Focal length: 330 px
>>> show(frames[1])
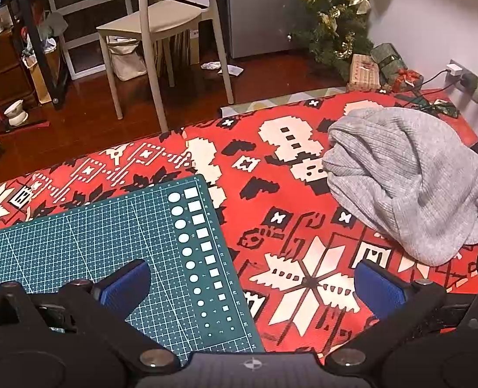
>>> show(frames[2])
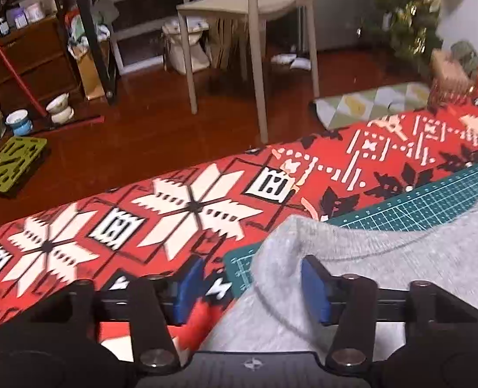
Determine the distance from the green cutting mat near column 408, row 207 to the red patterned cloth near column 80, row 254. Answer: 25.2 cm
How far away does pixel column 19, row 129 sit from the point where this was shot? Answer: 130.7 cm
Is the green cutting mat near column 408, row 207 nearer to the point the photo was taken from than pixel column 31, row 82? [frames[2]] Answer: yes
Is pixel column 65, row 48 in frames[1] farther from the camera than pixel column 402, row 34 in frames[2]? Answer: yes
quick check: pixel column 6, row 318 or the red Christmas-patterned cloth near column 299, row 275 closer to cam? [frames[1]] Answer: pixel column 6, row 318
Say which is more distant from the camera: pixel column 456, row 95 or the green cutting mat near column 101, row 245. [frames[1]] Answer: pixel column 456, row 95
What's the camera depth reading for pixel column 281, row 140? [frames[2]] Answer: 108.2 cm
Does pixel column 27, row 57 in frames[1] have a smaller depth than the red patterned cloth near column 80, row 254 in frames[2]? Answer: no
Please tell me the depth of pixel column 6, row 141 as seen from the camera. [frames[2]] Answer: 129.4 cm
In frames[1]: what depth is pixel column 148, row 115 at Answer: 134.8 cm
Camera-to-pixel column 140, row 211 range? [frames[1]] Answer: 33.3 cm
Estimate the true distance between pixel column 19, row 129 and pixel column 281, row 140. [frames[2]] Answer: 125.0 cm
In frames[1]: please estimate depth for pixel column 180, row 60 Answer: 155.6 cm
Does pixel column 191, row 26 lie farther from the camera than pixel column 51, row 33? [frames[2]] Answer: yes
